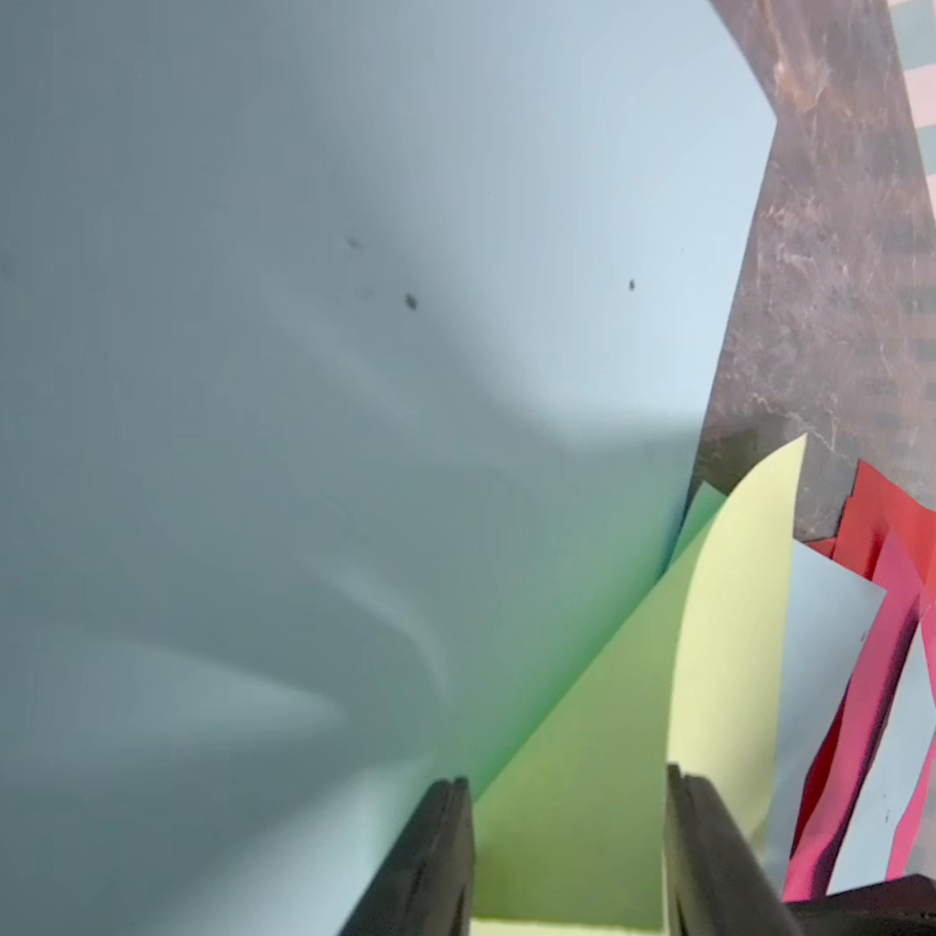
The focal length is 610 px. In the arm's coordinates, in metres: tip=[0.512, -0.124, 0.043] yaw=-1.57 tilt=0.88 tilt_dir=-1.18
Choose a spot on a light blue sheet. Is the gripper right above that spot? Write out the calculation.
Light blue sheet: pixel (188, 392)
Spot straight below the gripper: (503, 783)
Error right in the picture: about -0.038 m
Error up in the picture: about 0.062 m
Picture right, in the arm's axes = (cos(yaw), sin(yaw)) = (cos(-1.57), sin(-1.57)) = (0.001, -1.000)
Picture up, in the arm's axes = (-sin(yaw), cos(yaw)) = (1.000, 0.001)
Move = error right * picture right + error up * picture up = -0.038 * (0.001, -1.000) + 0.062 * (1.000, 0.001) = (0.062, 0.038) m
Target = tip + move = (0.512, -0.124) + (0.062, 0.038) = (0.574, -0.086) m
Length of the move = sqrt(0.062^2 + 0.038^2) = 0.073 m
Lined up (within 0.02 m)? 0.073 >= 0.02, so no
